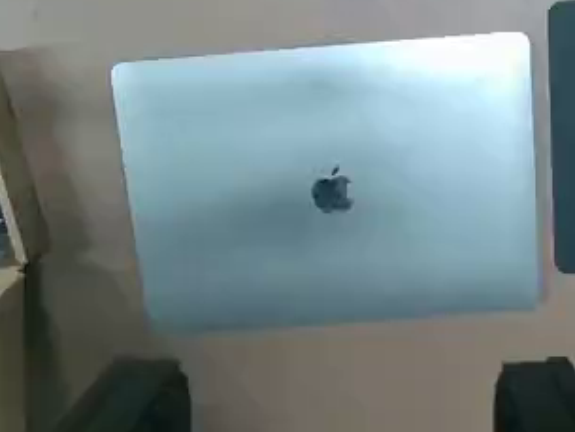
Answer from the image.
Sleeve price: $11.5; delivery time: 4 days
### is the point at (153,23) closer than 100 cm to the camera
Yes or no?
Yes

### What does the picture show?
A closed silver laptop lies on a tan surface, with a dark flat object at the right edge and a brown box-like object at the left.

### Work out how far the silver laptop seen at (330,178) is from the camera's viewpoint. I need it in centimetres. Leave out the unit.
55.0

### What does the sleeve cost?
$11.5

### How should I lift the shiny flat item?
Gently by its edges, keeping it level

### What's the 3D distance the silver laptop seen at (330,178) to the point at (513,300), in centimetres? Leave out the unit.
17.2

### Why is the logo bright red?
It isn't red; it's dark.

